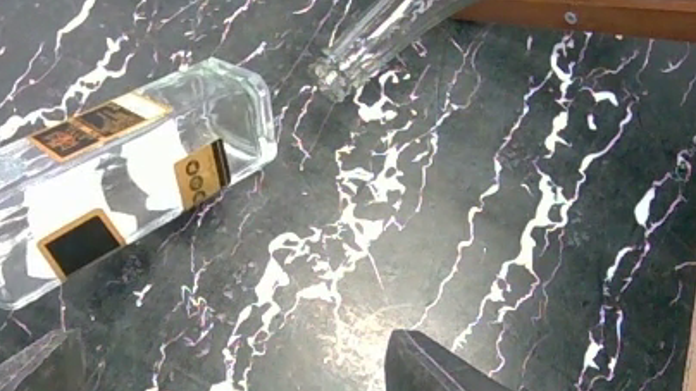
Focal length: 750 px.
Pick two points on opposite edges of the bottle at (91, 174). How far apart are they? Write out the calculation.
Actual size ≈ 7.6 cm
Opposite edges: (64, 120), (125, 242)
Apparent size = √((125 - 64)² + (242 - 120)²) = 136 px
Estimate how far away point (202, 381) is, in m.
0.470
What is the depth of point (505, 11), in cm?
45.6
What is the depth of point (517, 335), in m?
0.455
